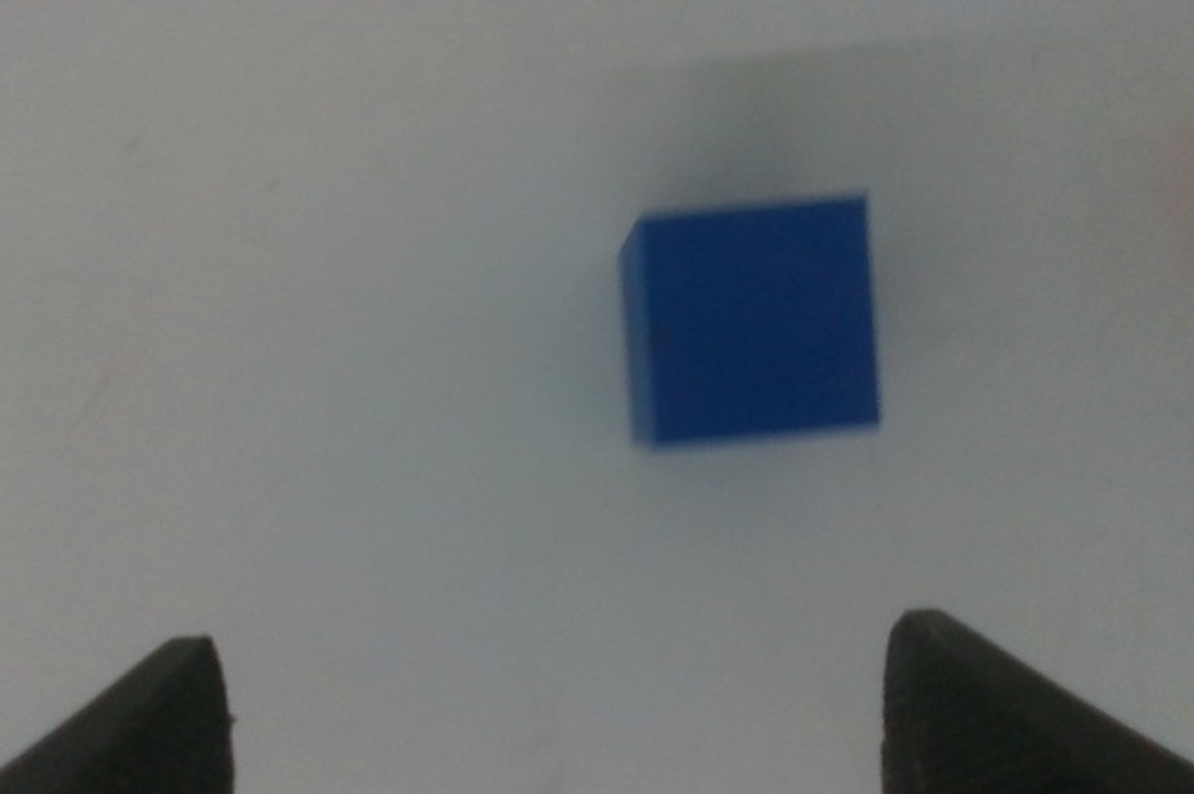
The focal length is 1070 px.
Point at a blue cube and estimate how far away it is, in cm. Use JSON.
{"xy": [748, 276], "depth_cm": 23.0}
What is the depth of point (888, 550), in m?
0.281
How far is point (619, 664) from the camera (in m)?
0.282
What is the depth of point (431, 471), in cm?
28.1
